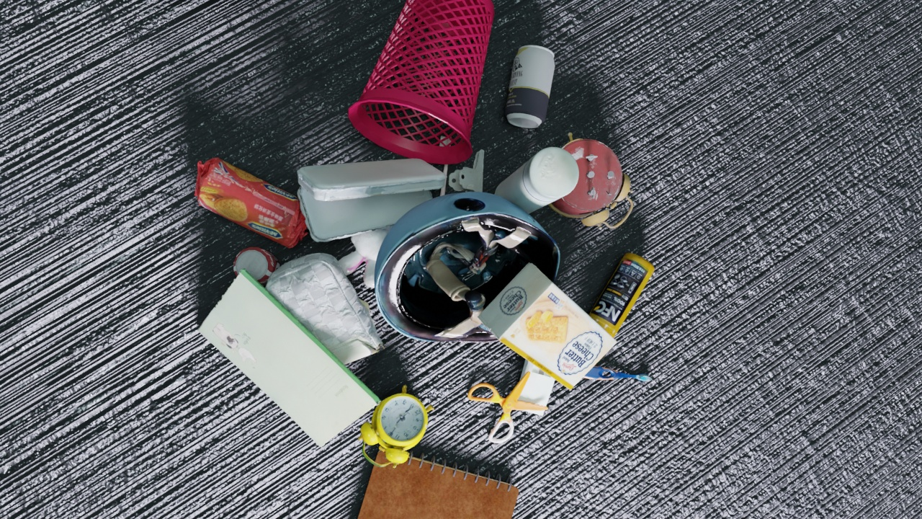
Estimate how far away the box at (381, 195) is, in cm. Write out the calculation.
Edges: (297, 194), (444, 184)
Actual span ≈ 21.6 cm
Span in the image = √((444 − 297)² + (194 − 184)²) = 147 px
Focal length ≈ 660 px
Distance from the camera = focal length × actual span ÷ span in the image = 660 × 21.6 ÷ 147 = 97.0 cm
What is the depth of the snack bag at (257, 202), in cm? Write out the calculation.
Edges: (197, 175), (306, 230)
Actual span ≈ 17.7 cm
Span in the image = √((306 − 197)² + (230 − 175)²) = 122 px
Distance from the camera = focal length × actual span ÷ span in the image = 660 × 17.7 ÷ 122 = 95.8 cm
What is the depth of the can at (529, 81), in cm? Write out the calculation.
Edges: (537, 45), (522, 128)
Actual span ≈ 13.1 cm
Span in the image = √((537 − 522)² + (128 − 45)²) = 84 px
Distance from the camera = focal length × actual span ÷ span in the image = 660 × 13.1 ÷ 84 = 102.9 cm
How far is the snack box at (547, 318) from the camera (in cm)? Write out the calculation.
Edges: (503, 288), (591, 368)
Actual span ≈ 16.7 cm
Span in the image = √((591 − 503)² + (368 − 288)²) = 119 px
Distance from the camera = focal length × actual span ÷ span in the image = 660 × 16.7 ÷ 119 = 92.6 cm
